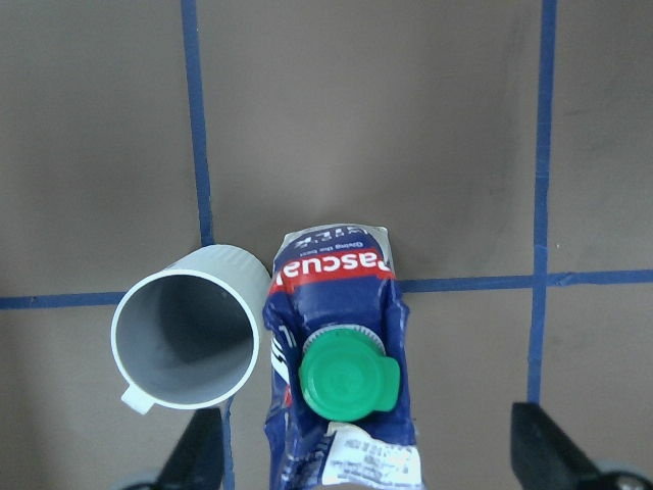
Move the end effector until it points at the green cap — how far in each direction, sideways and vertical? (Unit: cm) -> left by 0.5 centimetres, up by 1.2 centimetres
